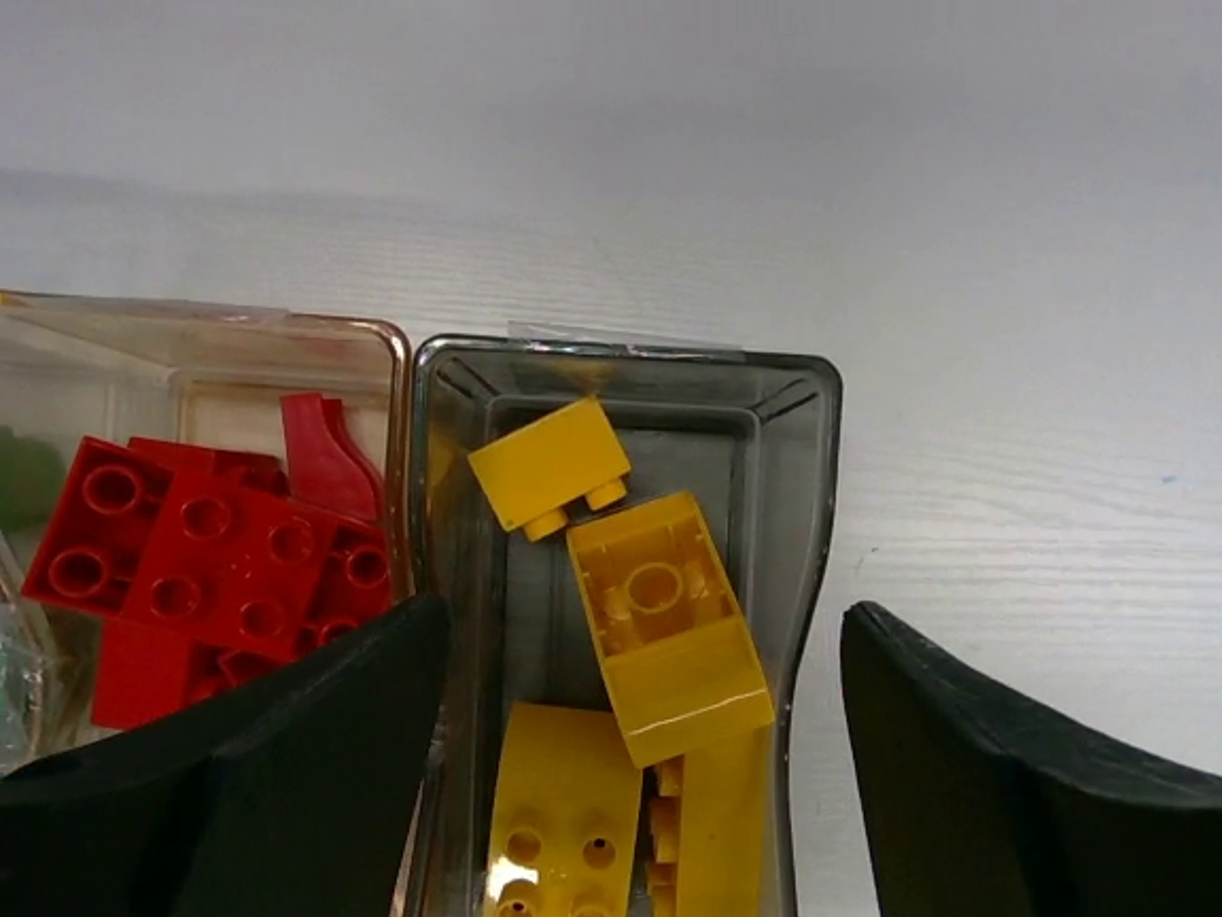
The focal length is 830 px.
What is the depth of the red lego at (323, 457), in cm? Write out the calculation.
True size ~ 1.7 cm
Endpoints: (287, 462), (361, 453)
Size in the image = sqrt((361 - 287)**2 + (462 - 453)**2) = 75 px
Distance = focal length * true size / size in the image = 830 * 1.7 / 75 = 18.8 cm
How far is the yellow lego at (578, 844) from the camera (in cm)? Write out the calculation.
True size ~ 3.1 cm
Endpoints: (490, 835), (633, 850)
Size in the image = sqrt((633 - 490)**2 + (850 - 835)**2) = 144 px
Distance = focal length * true size / size in the image = 830 * 3.1 / 144 = 17.9 cm
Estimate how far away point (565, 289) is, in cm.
21.5
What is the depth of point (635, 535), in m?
0.186
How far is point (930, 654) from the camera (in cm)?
11.3
